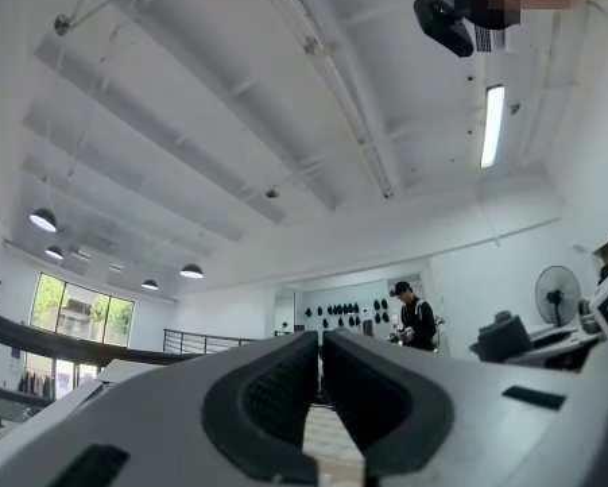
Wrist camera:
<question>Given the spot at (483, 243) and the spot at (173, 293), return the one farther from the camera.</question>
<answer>the spot at (173, 293)</answer>
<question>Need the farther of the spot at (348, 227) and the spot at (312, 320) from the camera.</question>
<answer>the spot at (312, 320)</answer>
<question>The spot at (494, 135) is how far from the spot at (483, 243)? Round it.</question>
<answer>1.7 m</answer>
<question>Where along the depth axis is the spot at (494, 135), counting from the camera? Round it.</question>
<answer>1.6 m</answer>
